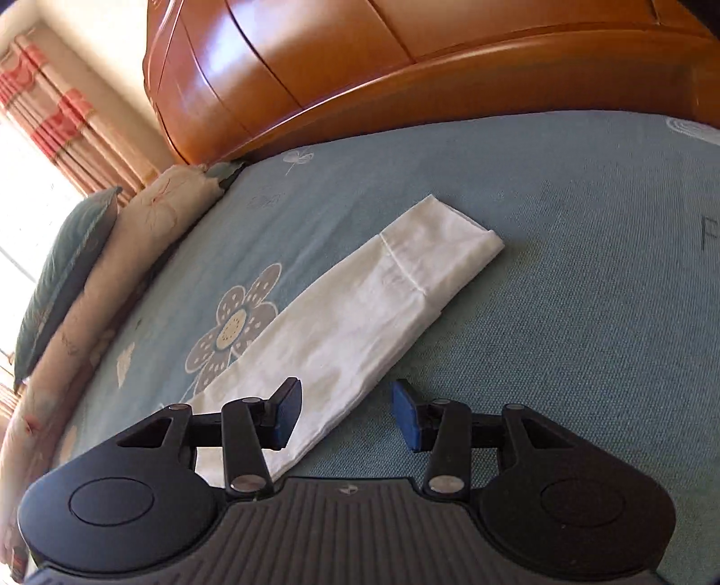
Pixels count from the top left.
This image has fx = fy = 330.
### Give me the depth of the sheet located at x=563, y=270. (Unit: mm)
139 mm.

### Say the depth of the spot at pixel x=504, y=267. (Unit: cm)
16.3 cm.

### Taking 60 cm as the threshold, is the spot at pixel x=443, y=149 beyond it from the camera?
No.

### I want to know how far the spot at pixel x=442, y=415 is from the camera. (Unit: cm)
9.6 cm.

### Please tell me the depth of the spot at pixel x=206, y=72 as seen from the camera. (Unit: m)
0.561 m.

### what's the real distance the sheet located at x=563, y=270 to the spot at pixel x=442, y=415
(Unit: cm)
10.1 cm.

